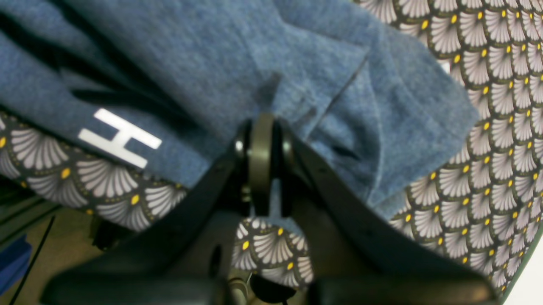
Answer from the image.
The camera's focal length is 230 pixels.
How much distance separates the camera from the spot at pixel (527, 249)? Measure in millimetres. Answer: Close to 221 millimetres.
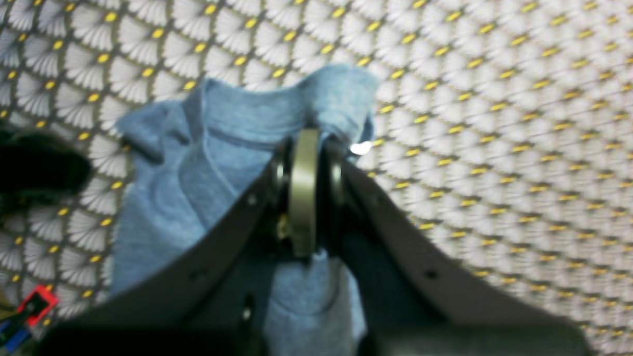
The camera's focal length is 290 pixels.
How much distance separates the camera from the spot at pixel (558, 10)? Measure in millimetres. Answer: Close to 218 millimetres.
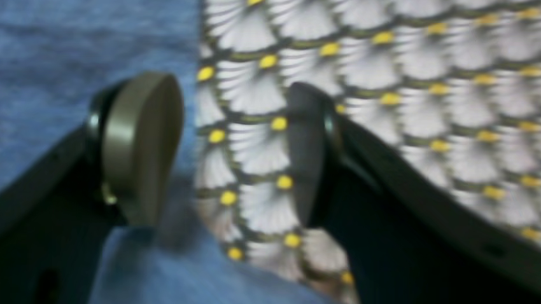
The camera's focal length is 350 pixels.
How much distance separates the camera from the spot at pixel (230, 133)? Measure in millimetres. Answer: Close to 143 millimetres.
